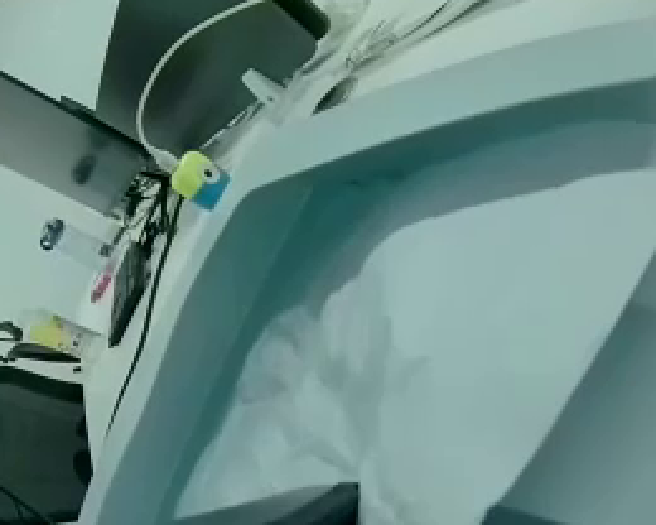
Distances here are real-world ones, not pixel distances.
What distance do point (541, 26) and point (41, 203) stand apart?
309.7cm

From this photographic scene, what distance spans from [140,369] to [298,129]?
161mm

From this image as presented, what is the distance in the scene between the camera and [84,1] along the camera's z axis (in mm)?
2506

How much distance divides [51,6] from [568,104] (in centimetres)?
374.0

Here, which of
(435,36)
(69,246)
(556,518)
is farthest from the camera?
(69,246)

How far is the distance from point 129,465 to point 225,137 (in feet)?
1.975

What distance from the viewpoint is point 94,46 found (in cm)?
260.5

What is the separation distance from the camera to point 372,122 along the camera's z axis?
131 mm

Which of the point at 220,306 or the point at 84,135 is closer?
the point at 220,306

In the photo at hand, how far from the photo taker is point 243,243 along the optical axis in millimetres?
213

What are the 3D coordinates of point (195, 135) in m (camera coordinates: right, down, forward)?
(-0.262, -0.252, 0.729)

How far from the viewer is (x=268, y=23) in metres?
0.415

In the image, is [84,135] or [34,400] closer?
[84,135]

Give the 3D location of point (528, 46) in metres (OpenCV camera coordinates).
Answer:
(0.053, -0.060, 0.089)

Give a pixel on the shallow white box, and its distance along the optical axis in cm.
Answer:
(455, 132), 10.3 cm

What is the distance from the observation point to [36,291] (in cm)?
234.8

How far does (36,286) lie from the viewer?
2351 millimetres

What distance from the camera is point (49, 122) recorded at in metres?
0.556
